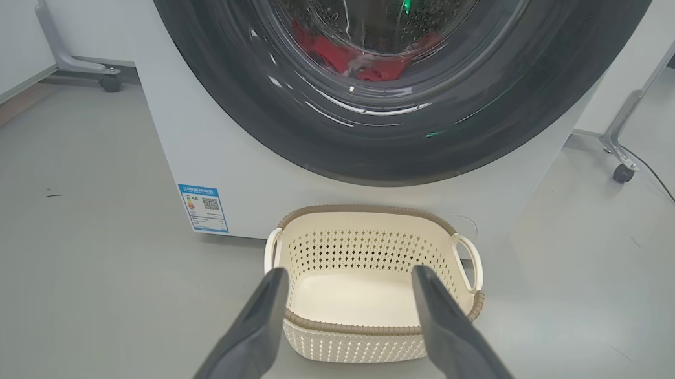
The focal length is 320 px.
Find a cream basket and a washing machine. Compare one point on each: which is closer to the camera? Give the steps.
Cream basket: pixel (349, 248), depth ≈ 47.6 cm
Washing machine: pixel (378, 99), depth ≈ 34.4 cm
Comparison: 34.4 < 47.6
Closer: washing machine
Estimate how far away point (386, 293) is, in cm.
50.1
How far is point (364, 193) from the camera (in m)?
0.42
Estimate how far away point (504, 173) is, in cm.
38.3
